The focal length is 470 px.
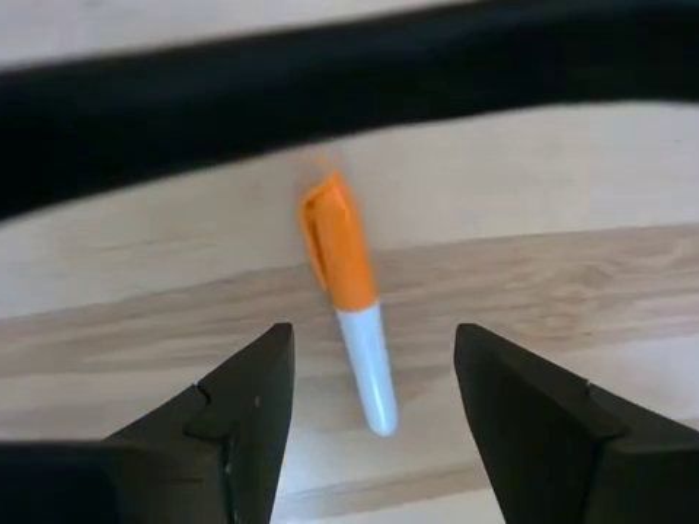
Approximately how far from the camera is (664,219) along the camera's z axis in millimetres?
158

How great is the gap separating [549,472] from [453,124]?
88mm

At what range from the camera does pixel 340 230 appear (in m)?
0.12

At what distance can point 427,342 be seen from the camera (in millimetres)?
152

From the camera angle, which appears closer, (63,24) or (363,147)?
(63,24)

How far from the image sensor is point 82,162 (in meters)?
0.11

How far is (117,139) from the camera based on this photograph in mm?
108

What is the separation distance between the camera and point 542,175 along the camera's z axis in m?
0.14

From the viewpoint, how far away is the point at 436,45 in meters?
0.12

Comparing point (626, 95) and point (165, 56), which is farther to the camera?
point (626, 95)

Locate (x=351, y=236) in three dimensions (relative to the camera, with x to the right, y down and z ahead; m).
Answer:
(0.001, -0.007, 0.123)

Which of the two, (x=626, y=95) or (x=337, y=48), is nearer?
(x=337, y=48)

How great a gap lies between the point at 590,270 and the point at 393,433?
0.09m

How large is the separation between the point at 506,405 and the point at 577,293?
0.302 feet

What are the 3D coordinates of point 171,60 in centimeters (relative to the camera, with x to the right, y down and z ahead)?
(-4.0, -4.5, 10.4)

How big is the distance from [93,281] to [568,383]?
0.360 feet

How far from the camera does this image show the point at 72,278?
116 mm

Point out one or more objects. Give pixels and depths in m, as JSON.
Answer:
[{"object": "orange-capped marker", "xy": [348, 297], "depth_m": 0.128}]
